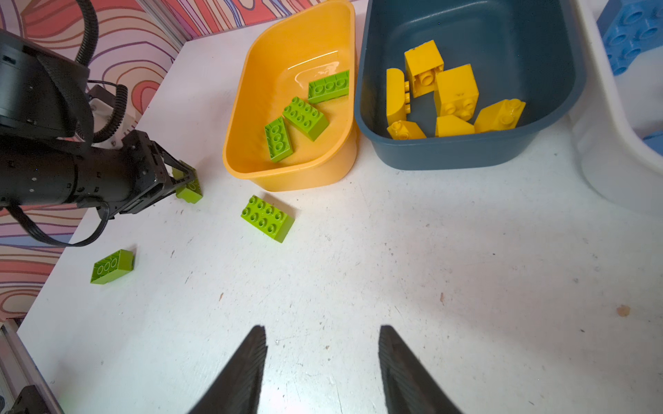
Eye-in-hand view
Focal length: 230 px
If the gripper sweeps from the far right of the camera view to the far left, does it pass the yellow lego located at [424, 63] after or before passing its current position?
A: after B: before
B
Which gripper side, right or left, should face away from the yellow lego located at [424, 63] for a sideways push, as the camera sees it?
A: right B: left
B
